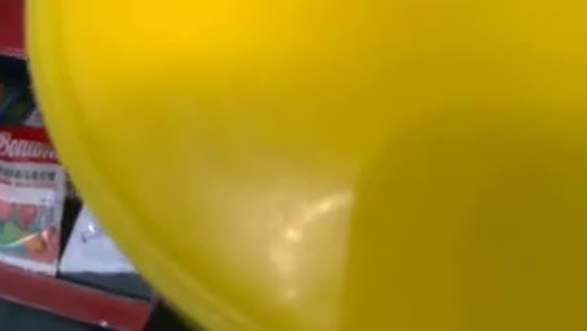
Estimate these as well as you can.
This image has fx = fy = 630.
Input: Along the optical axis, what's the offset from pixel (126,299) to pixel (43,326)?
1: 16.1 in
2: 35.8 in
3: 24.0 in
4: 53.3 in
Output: 1
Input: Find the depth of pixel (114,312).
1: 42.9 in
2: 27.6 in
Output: 2
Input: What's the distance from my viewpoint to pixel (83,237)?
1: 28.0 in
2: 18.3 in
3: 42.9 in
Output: 1
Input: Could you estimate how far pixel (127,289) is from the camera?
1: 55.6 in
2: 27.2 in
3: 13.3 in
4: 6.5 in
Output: 2
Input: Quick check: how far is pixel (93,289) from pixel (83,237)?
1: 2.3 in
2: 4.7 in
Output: 1
